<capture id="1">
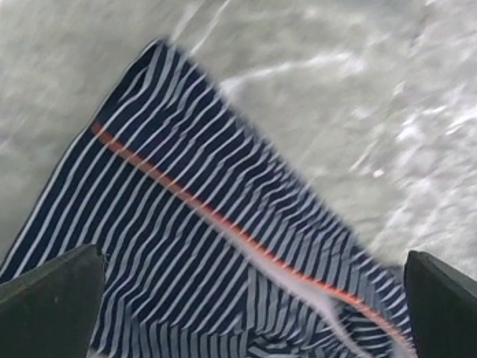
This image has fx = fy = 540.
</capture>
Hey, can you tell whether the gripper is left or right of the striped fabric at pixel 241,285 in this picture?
Right
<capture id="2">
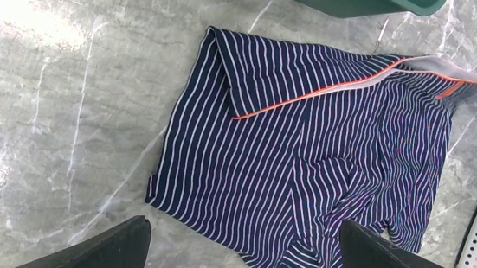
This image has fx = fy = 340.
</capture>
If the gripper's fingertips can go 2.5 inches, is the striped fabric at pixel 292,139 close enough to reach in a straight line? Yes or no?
No
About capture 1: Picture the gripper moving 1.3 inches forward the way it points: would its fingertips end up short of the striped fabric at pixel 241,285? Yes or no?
Yes
